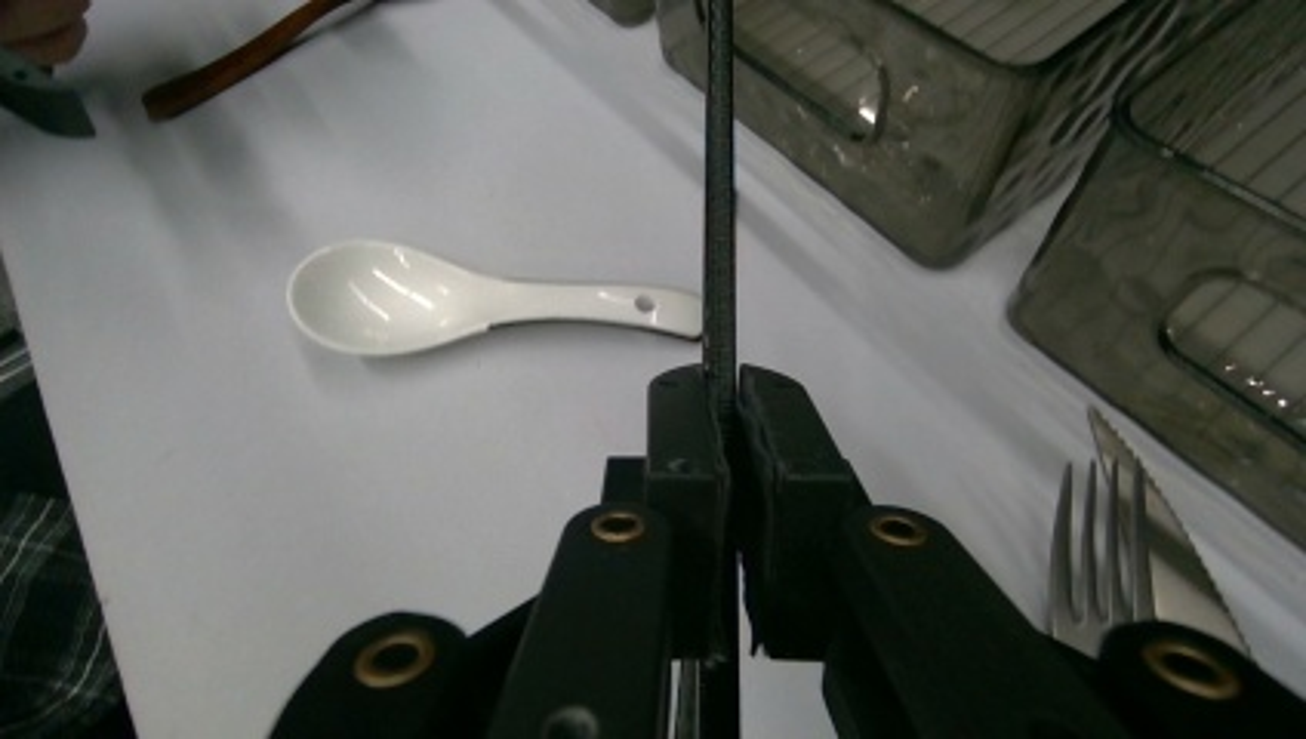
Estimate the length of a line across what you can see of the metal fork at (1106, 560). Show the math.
Actual size ≈ 2.3 cm
Endpoints: (1051, 560), (1147, 560)
Size in the image = 1147 − 1051 = 96 px
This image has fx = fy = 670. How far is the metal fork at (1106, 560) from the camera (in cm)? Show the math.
Distance = focal length × actual size ÷ size in the image = 670 × 2.3 ÷ 96 = 16.1 cm
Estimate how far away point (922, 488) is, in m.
0.18
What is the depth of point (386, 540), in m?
0.20
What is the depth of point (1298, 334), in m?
0.13
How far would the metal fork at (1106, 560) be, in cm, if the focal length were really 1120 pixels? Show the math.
Distance = focal length × actual size ÷ size in the image = 1120 × 2.3 ÷ 96 = 26.8 cm
